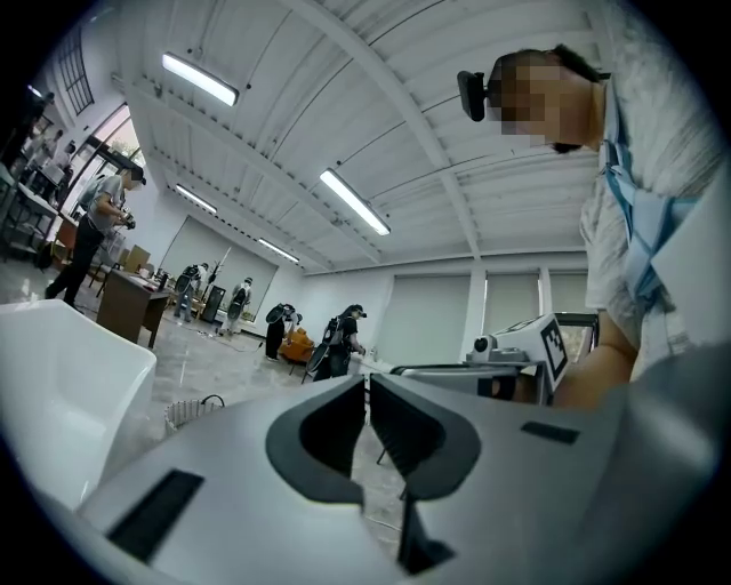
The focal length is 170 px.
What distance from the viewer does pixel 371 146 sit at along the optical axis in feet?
5.094

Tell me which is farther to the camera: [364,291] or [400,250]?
[364,291]

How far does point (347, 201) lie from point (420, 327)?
232.9 centimetres

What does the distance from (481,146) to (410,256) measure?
7.216ft

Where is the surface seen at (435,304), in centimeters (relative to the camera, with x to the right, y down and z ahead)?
(123.2, 23.8, 293.4)

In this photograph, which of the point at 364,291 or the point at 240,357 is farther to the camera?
the point at 364,291

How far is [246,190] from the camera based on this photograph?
8.970 ft

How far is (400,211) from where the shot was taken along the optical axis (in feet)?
7.933

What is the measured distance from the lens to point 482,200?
173.2cm

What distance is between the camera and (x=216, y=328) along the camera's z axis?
370.1 cm

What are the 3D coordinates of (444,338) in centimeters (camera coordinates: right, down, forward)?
(127.0, 77.3, 259.8)

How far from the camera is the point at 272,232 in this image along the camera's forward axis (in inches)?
152.72

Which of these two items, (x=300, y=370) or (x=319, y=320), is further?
(x=319, y=320)

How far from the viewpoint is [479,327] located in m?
2.213

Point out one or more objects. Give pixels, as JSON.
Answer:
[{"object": "tub", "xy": [63, 378]}]

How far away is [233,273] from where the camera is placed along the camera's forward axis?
4.764m

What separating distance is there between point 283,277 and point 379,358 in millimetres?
4259

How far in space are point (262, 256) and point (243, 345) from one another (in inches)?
119.34
